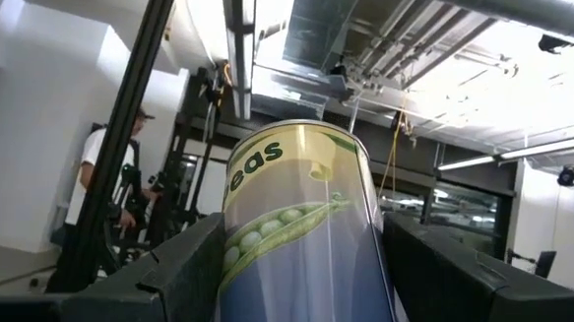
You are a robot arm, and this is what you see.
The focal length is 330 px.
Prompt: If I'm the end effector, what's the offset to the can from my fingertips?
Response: Roughly 0.005 metres left, 0.003 metres down and 0.031 metres back.

